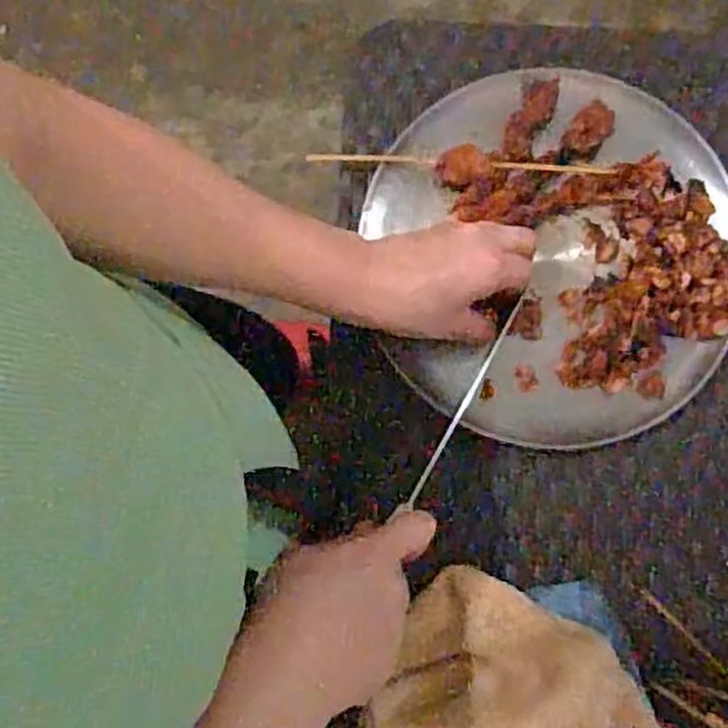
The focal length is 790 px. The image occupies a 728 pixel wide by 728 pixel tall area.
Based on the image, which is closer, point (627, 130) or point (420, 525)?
point (420, 525)

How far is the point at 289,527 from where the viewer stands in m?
0.413

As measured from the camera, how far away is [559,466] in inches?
21.12

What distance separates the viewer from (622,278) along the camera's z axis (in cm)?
54.5

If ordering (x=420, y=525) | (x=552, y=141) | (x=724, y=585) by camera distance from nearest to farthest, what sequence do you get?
(x=420, y=525) → (x=724, y=585) → (x=552, y=141)

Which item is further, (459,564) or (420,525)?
(459,564)

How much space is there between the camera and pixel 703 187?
0.546 m

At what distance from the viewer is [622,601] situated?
0.515m

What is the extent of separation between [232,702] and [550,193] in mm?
391

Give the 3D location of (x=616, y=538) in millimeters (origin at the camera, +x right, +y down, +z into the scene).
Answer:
(175, 119, 525)

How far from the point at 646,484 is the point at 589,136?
25.5 cm

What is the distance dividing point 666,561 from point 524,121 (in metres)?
0.332

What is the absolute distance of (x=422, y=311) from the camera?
0.479 m

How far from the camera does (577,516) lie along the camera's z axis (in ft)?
1.740

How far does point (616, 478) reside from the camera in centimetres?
53.2

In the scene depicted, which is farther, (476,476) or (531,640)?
(476,476)

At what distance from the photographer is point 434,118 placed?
1.908 feet

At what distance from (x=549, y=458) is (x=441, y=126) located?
0.838 ft

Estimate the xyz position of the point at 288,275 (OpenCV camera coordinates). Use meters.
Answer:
(-0.041, -0.050, 0.450)

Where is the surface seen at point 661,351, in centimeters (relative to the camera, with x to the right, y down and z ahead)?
(21.0, -0.9, 53.5)

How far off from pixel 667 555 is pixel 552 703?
14.0 centimetres

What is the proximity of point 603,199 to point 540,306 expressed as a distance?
89 millimetres

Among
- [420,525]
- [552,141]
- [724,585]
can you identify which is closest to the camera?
[420,525]
